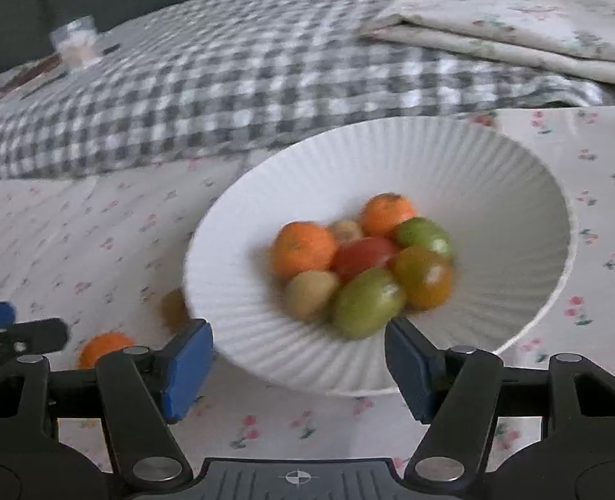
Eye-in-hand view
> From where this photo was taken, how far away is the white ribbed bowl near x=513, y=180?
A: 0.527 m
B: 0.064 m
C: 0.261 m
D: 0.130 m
C: 0.261 m
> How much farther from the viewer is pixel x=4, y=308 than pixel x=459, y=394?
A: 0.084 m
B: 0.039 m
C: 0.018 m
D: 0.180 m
D: 0.180 m
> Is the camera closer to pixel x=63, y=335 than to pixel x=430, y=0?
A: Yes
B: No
A: Yes
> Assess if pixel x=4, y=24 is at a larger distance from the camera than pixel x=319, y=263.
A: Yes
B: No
A: Yes
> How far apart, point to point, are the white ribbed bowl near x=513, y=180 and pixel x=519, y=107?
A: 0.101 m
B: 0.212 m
A: 0.101 m
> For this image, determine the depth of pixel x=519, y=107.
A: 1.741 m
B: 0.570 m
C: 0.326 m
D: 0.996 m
C: 0.326 m
